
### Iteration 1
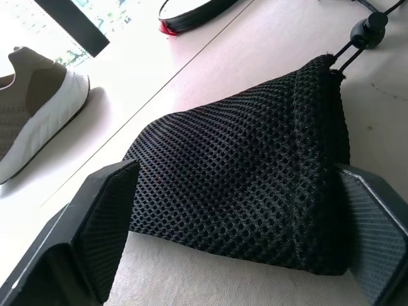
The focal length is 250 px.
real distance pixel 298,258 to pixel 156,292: 3.0 inches
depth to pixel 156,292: 4.8 inches
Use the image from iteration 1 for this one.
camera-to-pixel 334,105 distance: 4.0 inches
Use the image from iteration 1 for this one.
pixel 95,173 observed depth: 3.1 inches

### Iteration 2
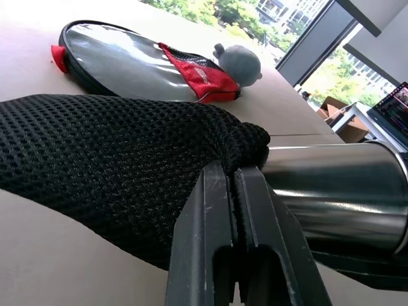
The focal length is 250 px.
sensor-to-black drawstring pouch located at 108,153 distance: 4.2 inches
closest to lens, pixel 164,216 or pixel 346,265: pixel 164,216

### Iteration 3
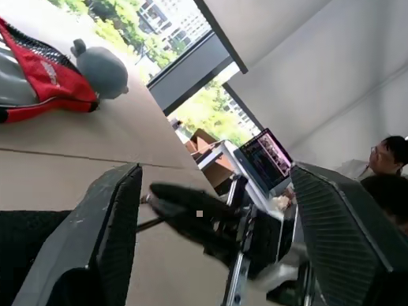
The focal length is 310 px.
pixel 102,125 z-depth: 17.5 inches
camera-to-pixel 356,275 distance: 2.6 inches
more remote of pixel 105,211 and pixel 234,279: pixel 234,279
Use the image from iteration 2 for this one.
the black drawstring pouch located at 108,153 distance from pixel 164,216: 1.5 inches
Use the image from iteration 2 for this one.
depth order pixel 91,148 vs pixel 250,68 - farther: pixel 250,68
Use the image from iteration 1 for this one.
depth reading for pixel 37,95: 13.3 inches
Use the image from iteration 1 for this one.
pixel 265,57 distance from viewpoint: 7.3 inches
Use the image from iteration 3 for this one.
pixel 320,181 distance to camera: 3.4 inches
